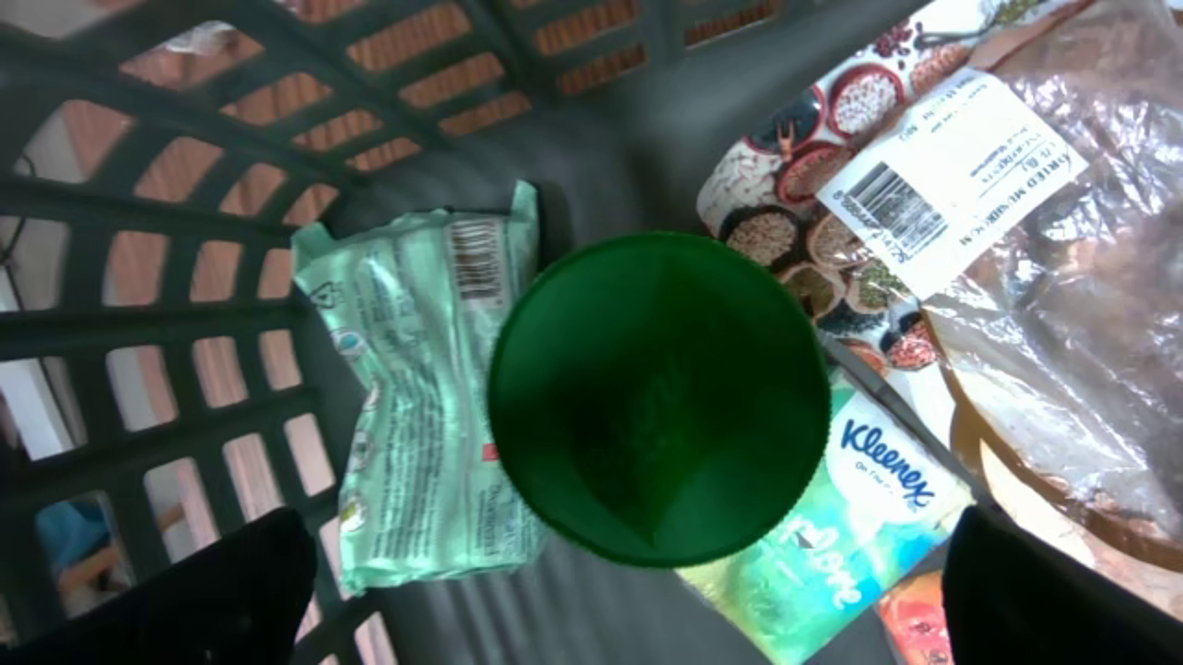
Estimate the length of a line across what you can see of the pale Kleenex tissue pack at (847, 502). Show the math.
True size ≈ 7.2 cm
Opposite edges: (736, 623), (910, 434)
Size in the image = √((910 - 736)² + (623 - 434)²) = 257 px
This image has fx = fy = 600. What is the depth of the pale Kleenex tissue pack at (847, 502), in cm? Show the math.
Depth = focal length · true size / size in the image = 600 · 7.2 / 257 = 16.8 cm
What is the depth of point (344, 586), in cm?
19.0
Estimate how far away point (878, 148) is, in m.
0.155
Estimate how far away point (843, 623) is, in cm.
16.7
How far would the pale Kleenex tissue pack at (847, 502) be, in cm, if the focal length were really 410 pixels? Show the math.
Depth = focal length · true size / size in the image = 410 · 7.2 / 257 = 11.5 cm
